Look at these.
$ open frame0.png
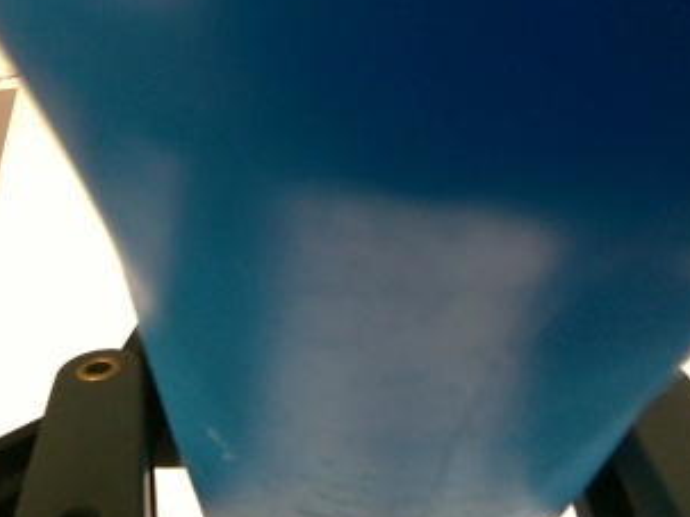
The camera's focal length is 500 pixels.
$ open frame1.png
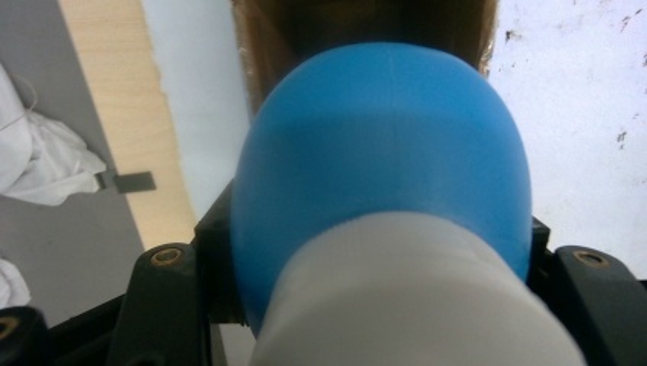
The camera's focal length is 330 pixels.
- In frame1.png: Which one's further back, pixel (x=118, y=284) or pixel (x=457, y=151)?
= pixel (x=118, y=284)
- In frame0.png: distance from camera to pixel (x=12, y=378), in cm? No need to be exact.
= 22
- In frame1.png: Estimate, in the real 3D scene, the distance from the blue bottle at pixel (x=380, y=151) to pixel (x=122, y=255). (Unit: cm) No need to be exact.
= 133
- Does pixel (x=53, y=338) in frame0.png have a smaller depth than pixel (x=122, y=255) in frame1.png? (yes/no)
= yes
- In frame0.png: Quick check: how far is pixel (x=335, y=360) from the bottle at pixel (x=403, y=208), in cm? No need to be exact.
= 2
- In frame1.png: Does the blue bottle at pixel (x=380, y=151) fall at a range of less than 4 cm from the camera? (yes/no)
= no
